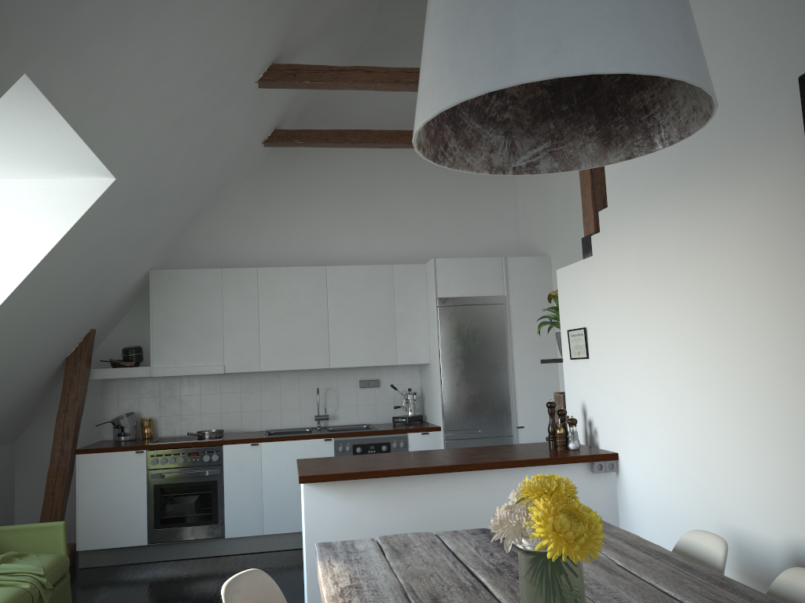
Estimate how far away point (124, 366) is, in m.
6.00
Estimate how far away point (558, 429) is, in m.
4.02
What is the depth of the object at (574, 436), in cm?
392.9
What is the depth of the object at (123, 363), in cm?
598.7
